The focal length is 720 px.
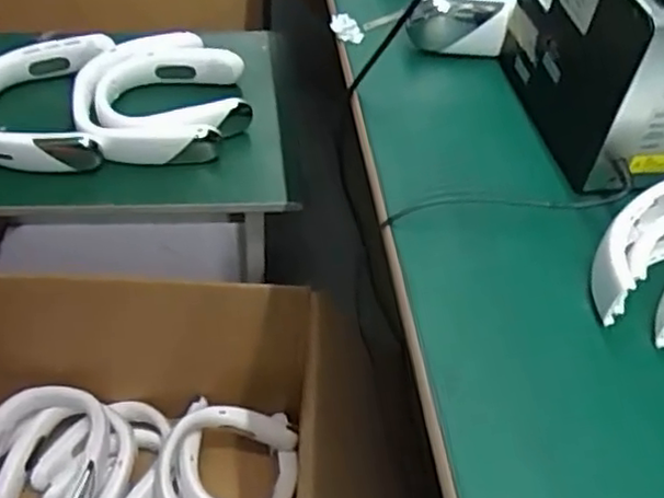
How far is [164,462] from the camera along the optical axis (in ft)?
3.523

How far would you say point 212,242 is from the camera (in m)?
1.431

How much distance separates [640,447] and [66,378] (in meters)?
0.888

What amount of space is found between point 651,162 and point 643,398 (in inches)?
7.41

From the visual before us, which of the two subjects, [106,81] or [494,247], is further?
[106,81]

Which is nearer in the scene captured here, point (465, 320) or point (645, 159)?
point (465, 320)

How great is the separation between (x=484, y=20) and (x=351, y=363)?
14.78 inches

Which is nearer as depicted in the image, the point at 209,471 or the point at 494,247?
the point at 494,247

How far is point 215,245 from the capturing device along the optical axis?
143.7 cm

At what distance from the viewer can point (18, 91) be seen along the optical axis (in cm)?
100.8

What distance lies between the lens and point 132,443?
3.753 ft

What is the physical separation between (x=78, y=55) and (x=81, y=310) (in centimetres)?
37.0

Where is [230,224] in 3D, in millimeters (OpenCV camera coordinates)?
(-204, -48, 1424)

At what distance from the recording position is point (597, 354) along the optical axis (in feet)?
1.531

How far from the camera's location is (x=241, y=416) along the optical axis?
110.9cm

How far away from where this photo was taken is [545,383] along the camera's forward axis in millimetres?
459

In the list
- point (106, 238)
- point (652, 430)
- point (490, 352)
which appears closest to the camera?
point (652, 430)

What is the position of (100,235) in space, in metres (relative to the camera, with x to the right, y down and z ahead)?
(-0.455, -0.026, 1.376)

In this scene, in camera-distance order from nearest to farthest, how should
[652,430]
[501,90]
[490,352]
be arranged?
[652,430] < [490,352] < [501,90]

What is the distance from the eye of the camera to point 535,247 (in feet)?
1.654

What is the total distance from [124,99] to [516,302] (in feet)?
2.278

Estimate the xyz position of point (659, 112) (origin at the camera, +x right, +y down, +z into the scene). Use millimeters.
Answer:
(224, -94, 508)

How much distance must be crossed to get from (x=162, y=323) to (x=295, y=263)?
308 millimetres
